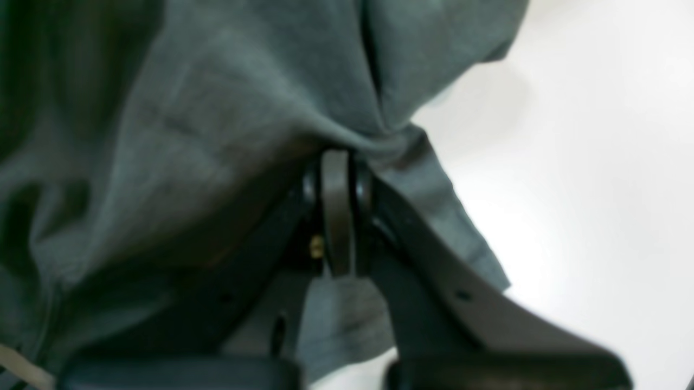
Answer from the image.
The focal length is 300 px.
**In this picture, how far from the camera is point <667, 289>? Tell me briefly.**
14.6 centimetres, roughly.

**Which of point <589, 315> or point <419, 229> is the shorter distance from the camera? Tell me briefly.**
That's point <419, 229>.

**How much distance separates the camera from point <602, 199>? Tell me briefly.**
13.8 centimetres.

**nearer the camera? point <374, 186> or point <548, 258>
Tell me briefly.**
Point <374, 186> is nearer.

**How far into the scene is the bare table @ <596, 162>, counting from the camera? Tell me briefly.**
Estimated at 13.5 centimetres.

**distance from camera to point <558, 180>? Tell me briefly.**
It's 13.6 centimetres away.

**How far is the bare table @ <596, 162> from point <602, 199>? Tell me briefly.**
Close to 1.8 centimetres.

